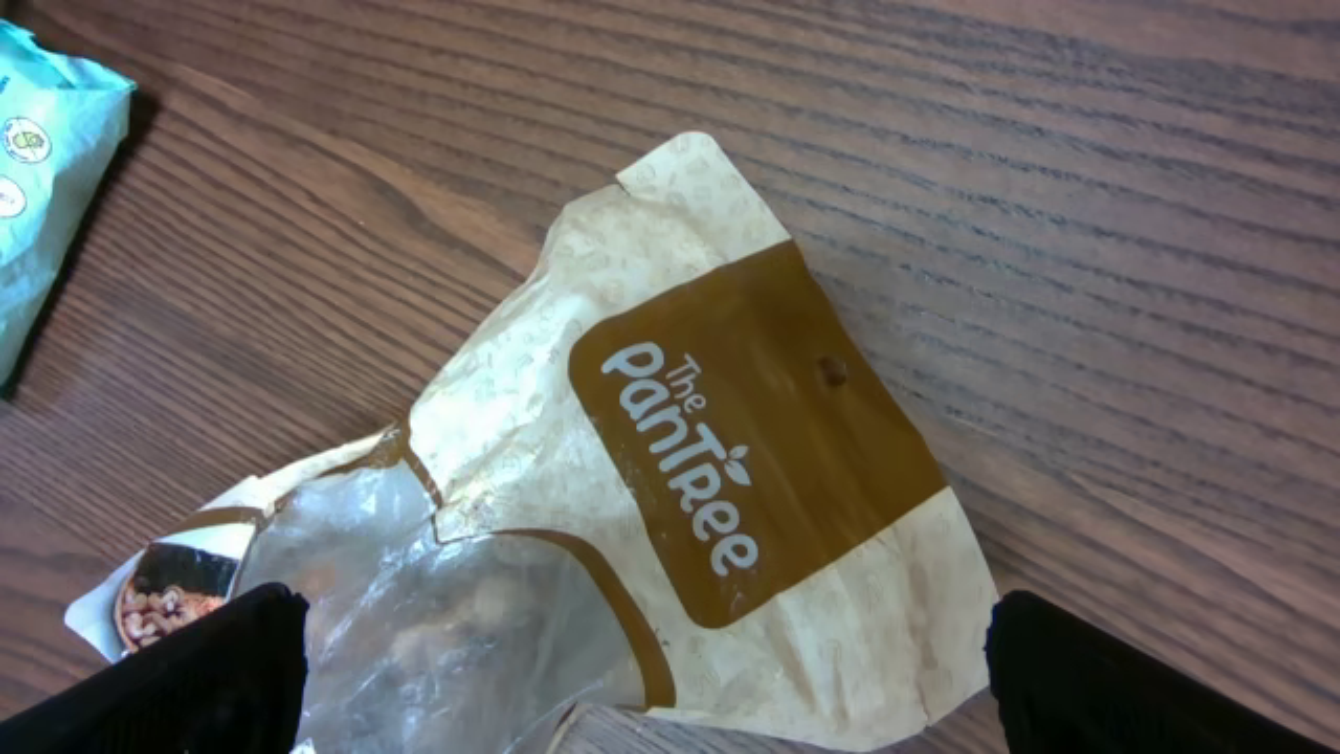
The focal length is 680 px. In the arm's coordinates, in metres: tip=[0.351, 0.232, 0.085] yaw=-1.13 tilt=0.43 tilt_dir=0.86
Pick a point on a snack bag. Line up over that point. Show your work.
Snack bag: pixel (643, 526)
Going straight down, the gripper lands at: (700, 542)
Offset right in the image ~ -0.012 m
Offset up in the image ~ 0.002 m
Image right, in the arm's axes = (cos(yaw), sin(yaw)) = (cos(-1.13), sin(-1.13)) = (0.427, -0.904)
Image up, in the arm's axes = (-sin(yaw), cos(yaw)) = (0.904, 0.427)
Move = offset right * image right + offset up * image up = -0.012 * (0.427, -0.904) + 0.002 * (0.904, 0.427) = (-0.003, 0.012) m
Goal = tip + move = (0.351, 0.232) + (-0.003, 0.012) = (0.348, 0.244) m
Distance to move = sqrt((-0.003)**2 + 0.012**2) = 0.012 m
Lined up to begin with (within 0.02 m)? 0.012 < 0.02, so yes
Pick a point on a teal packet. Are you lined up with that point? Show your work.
Teal packet: pixel (63, 95)
Going straight down, the gripper lands at: (700, 542)
Offset right in the image ~ -0.193 m
Offset up in the image ~ 0.112 m
Image right, in the arm's axes = (cos(yaw), sin(yaw)) = (cos(-1.13), sin(-1.13)) = (0.427, -0.904)
Image up, in the arm's axes = (-sin(yaw), cos(yaw)) = (0.904, 0.427)
Move = offset right * image right + offset up * image up = -0.193 * (0.427, -0.904) + 0.112 * (0.904, 0.427) = (0.019, 0.222) m
Goal = tip + move = (0.351, 0.232) + (0.019, 0.222) = (0.370, 0.454) m
Distance to move = sqrt(0.019**2 + 0.222**2) = 0.223 m
Lined up (within 0.02 m)? 0.223 >= 0.02, so no
